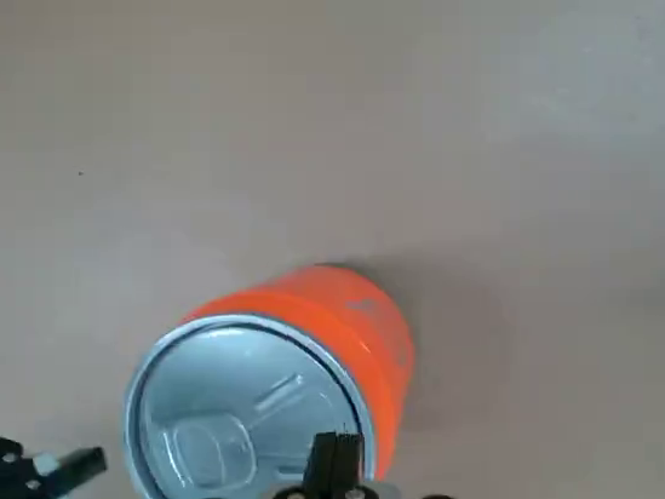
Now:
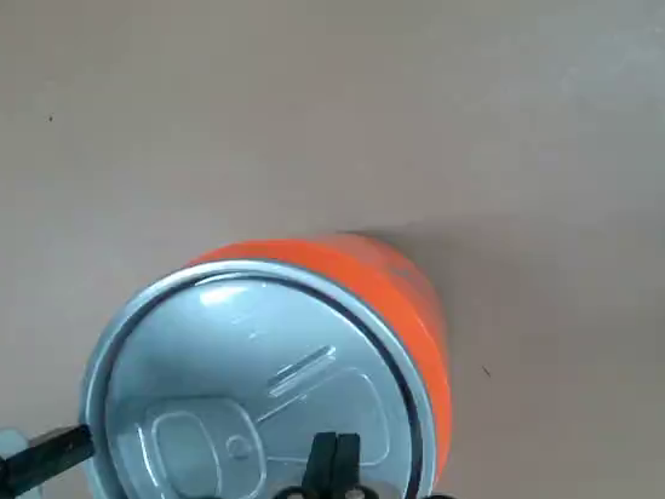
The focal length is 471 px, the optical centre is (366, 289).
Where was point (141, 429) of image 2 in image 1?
[166, 435]
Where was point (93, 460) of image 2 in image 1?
[132, 459]
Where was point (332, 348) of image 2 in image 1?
[298, 375]
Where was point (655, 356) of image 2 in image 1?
[592, 358]
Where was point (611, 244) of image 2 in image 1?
[550, 265]
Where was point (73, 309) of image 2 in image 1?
[103, 330]
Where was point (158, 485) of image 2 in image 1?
[179, 475]
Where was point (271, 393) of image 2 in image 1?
[258, 408]
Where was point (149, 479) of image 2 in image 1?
[173, 470]
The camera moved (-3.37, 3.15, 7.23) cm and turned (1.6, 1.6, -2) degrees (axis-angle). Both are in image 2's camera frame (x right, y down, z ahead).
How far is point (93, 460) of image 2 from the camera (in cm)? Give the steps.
Same point in image 1: (132, 459)
Lens distortion: small
With the camera's turn undone = (132, 459) rotated by (-1.6, -1.6, 2) degrees = (107, 468)
Shift in x = 107 - 93 = 14 px
Pixels from centre = 107 - 366 = -259 px
Depth = (focal length × move right - pixels from centre × move ahead) / shift = (471 × (-3.37) - (-259) × 7.23) / 14 = (-1587.27 - (-1872.57)) / 14 = 285.3 / 14 = 20.4 cm
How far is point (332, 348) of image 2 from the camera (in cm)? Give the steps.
Same point in image 1: (298, 375)
Lens distortion: small
With the camera's turn undone = (298, 375) rotated by (-1.6, -1.6, 2) degrees = (281, 386)
Shift in x = 281 - 332 = -51 px
Pixels from centre = 281 - 366 = -85 px
Depth = (focal length × move right - pixels from centre × move ahead) / shift = (471 × (-3.37) - (-85) × 7.23) / (-51) = (-1587.27 - (-614.55)) / (-51) = -972.72 / (-51) = 19.1 cm
